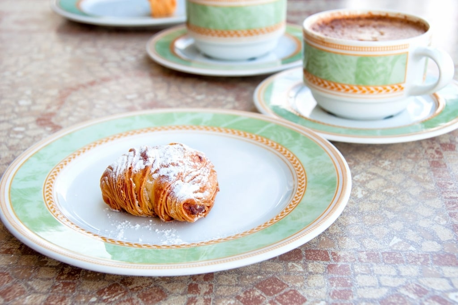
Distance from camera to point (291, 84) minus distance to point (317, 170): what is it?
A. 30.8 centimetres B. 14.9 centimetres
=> B.
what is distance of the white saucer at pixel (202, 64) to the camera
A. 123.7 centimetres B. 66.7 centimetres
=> B.
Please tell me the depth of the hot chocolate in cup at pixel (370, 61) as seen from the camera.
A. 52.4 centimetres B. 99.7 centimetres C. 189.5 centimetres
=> A.
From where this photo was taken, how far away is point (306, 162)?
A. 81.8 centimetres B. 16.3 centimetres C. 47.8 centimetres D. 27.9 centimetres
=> C.
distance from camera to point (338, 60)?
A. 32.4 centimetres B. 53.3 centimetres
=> B.
